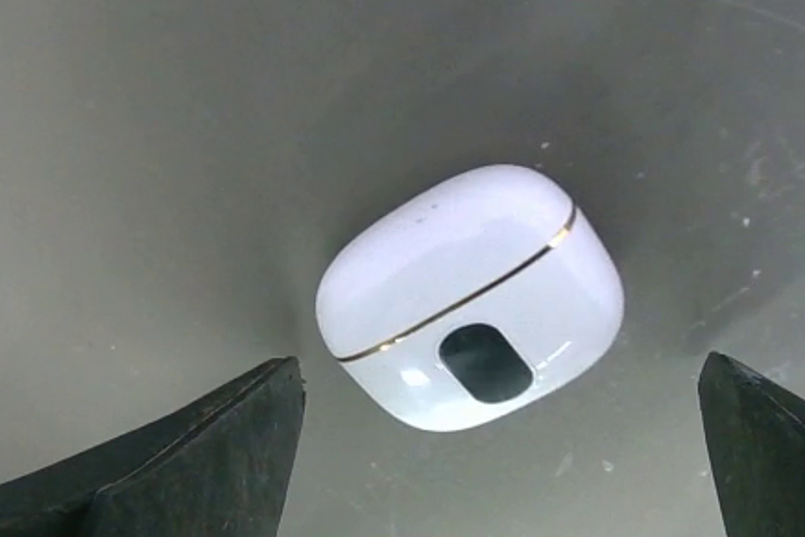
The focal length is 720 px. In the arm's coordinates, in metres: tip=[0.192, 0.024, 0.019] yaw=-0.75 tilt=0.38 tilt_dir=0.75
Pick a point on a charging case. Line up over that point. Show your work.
Charging case: at (477, 299)
Spot straight below the gripper: (497, 376)
Gap right in the image: about -0.005 m
Gap up in the image: about 0.027 m
Image right, in the arm's axes = (cos(yaw), sin(yaw)) = (cos(-0.75), sin(-0.75)) = (0.732, -0.682)
Image up, in the arm's axes = (-sin(yaw), cos(yaw)) = (0.682, 0.732)
Move = gap right * image right + gap up * image up = -0.005 * (0.732, -0.682) + 0.027 * (0.682, 0.732) = (0.015, 0.023) m
Target = tip + move = (0.192, 0.024) + (0.015, 0.023) = (0.207, 0.047) m
Length of the move = sqrt(0.015^2 + 0.023^2) = 0.027 m
Lined up already (within 0.02 m)? 0.027 >= 0.02, so no
